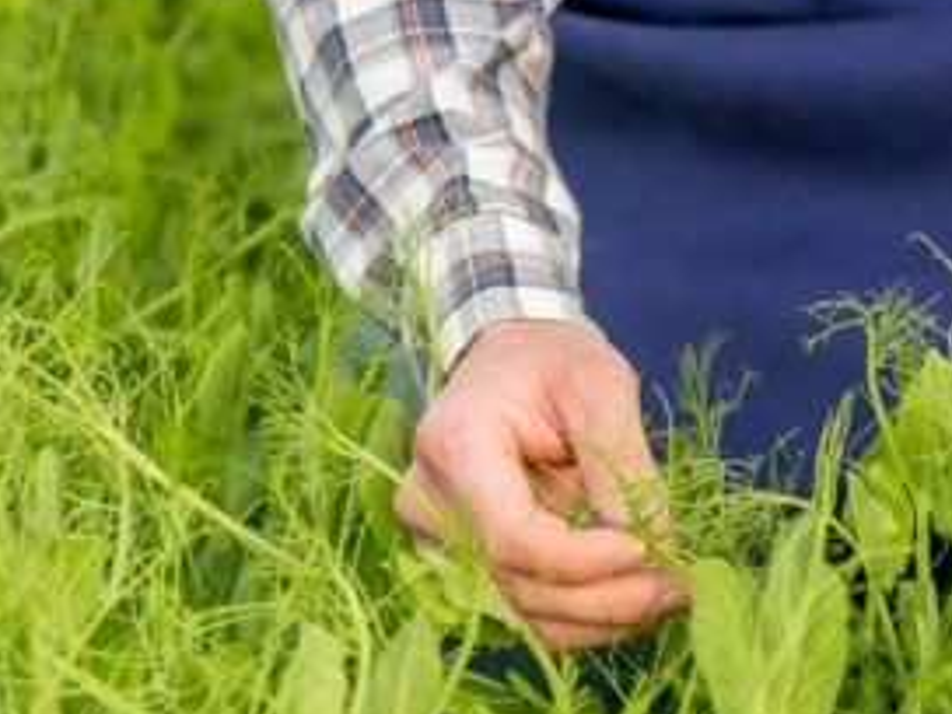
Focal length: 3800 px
Q: I need to know which is nearer the camera, the shirt cuff at (498, 278) or the point at (645, 292).
A: The shirt cuff at (498, 278) is closer.
Q: What's the straight distance from the point at (670, 173) over to the shirt cuff at (498, 278) (metres)?
A: About 0.25 metres, straight-line.
Q: How far off is the point at (726, 162) from whoever took this picture (metres)?
A: 1.63 metres from the camera.
Q: Looking at this photo, what's the depth of the point at (670, 173) (metres)?
A: It's about 1.63 metres away.
Q: Compute the depth of the point at (404, 64) in camera coordinates. Report lengths in metres.
A: 1.45 metres, roughly.
Q: What's the distance between the point at (645, 292) and the point at (404, 64) (metres)?
A: I'd say 0.20 metres.
